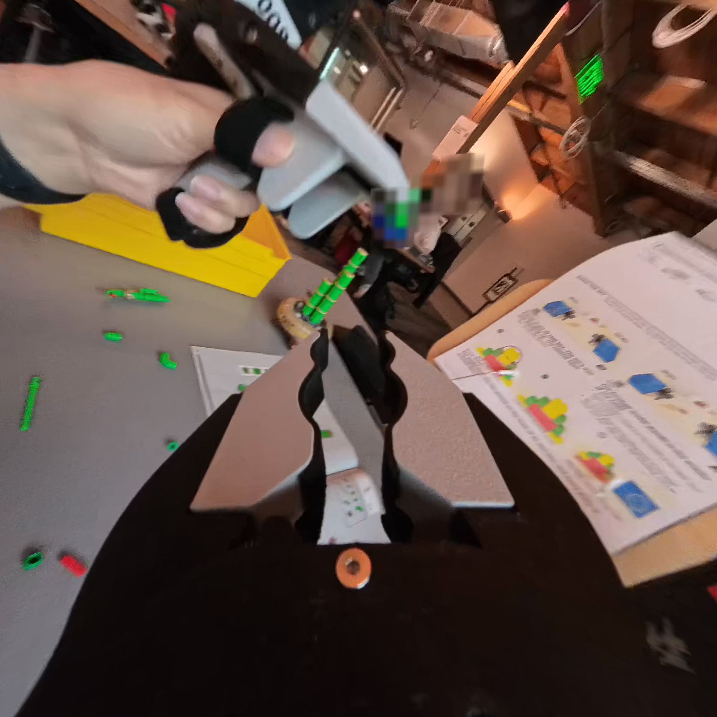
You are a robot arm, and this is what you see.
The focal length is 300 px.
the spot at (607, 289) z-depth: 40 cm
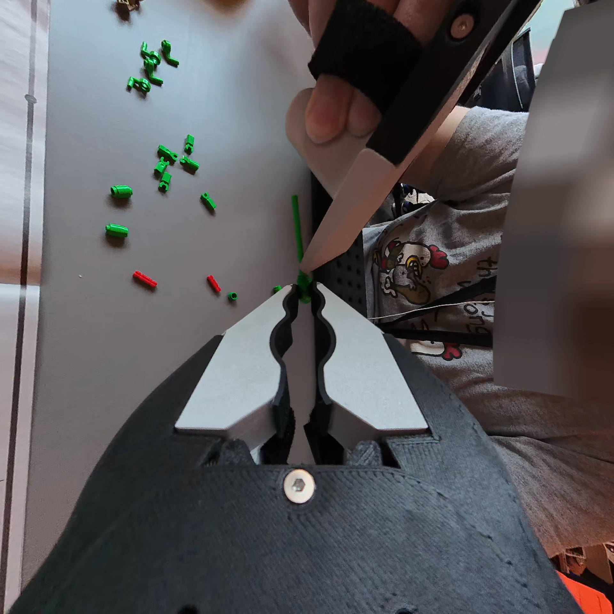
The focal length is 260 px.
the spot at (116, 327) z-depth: 17 cm
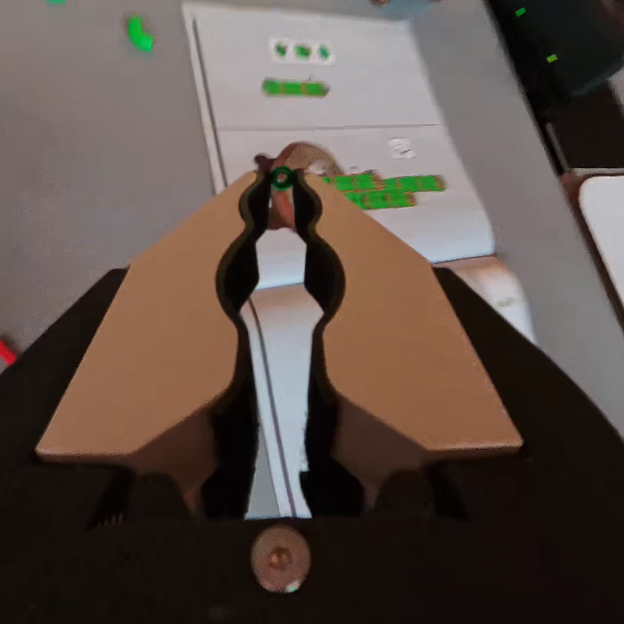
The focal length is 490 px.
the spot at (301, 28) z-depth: 31 cm
